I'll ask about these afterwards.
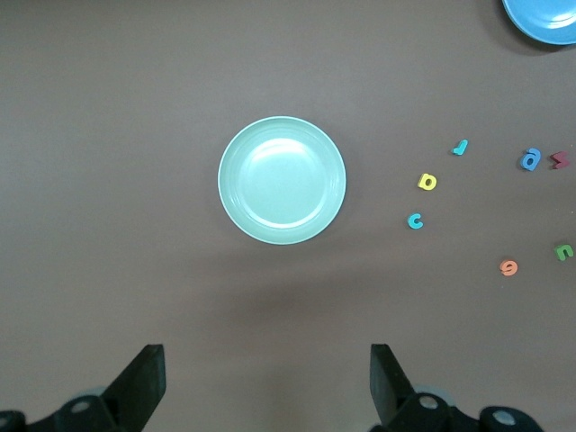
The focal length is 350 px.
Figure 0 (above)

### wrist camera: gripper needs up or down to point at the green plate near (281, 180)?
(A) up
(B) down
A

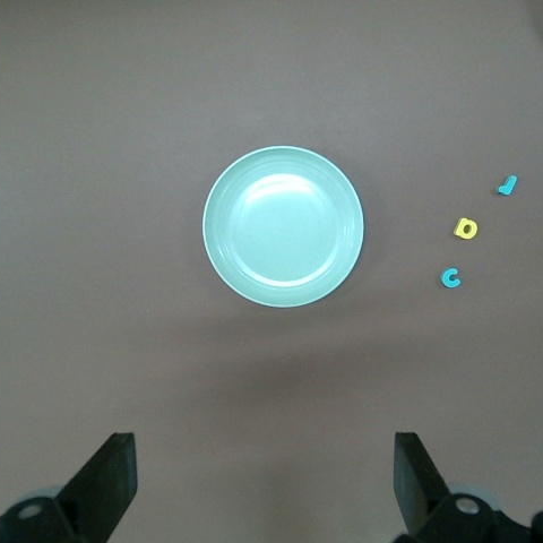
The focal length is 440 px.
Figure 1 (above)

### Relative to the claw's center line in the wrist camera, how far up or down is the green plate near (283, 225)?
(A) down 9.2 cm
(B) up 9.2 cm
B

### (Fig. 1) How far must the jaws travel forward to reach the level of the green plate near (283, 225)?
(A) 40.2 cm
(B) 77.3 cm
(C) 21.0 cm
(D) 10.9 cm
A

